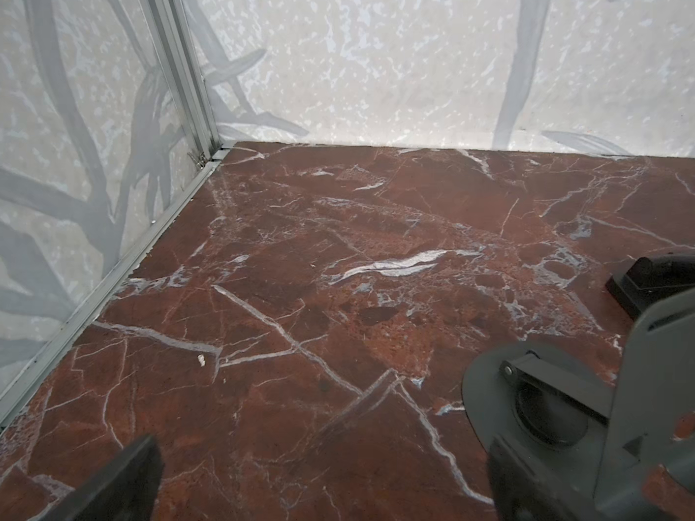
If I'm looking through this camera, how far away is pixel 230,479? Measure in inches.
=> 7 in.
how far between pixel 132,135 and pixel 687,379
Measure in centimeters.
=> 46 cm.
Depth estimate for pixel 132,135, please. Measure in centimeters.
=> 36 cm.
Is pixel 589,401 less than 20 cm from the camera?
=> Yes.
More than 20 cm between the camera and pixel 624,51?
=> Yes.
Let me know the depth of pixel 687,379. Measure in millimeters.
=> 129 mm.
